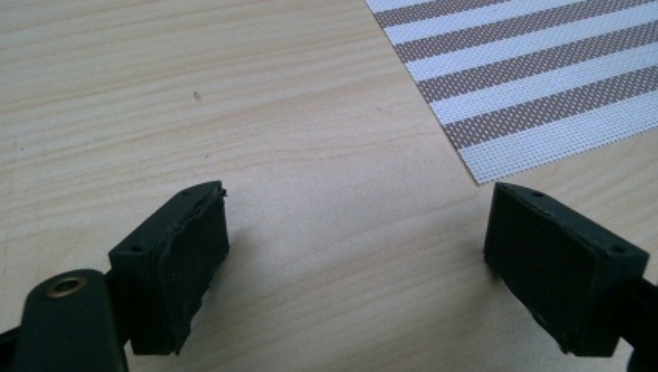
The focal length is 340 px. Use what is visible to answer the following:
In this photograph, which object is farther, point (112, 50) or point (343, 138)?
point (112, 50)

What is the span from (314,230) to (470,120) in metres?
0.072

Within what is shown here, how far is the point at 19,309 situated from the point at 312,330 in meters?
0.080

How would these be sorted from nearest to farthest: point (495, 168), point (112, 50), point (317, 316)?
point (317, 316) → point (495, 168) → point (112, 50)

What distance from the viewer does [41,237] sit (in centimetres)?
10.4

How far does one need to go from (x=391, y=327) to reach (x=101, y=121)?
0.125 metres

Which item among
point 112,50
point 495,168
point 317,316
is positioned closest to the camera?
point 317,316

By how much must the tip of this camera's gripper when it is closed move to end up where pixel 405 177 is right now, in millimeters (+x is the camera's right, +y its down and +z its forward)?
(16, -10, 1)

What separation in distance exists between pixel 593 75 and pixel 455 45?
5.6 centimetres

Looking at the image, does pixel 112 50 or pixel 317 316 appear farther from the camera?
pixel 112 50

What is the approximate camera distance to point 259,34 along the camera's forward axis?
14.8 cm

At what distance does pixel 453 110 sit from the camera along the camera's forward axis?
0.128m

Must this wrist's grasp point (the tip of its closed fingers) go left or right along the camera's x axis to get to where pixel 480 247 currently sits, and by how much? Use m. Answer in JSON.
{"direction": "right", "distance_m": 0.037}

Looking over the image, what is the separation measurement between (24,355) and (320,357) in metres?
0.062

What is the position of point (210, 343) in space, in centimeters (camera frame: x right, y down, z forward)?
(-3.2, 4.2, 9.1)

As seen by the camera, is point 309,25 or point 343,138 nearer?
point 343,138

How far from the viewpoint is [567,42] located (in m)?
0.146

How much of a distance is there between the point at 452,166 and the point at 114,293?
102 mm

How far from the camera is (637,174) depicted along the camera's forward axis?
115 millimetres

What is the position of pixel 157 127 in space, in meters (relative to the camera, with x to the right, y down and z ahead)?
(-0.064, -0.022, 0.124)

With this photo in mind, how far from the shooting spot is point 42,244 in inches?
4.07

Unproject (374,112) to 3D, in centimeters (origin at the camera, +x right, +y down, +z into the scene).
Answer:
(1.7, -2.8, 12.8)

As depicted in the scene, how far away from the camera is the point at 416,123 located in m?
0.125

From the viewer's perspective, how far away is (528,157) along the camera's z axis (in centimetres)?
11.8

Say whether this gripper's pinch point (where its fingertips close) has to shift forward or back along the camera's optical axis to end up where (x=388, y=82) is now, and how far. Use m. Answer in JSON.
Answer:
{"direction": "forward", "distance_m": 0.021}

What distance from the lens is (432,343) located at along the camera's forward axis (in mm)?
90

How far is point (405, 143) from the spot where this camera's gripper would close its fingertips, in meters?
0.030
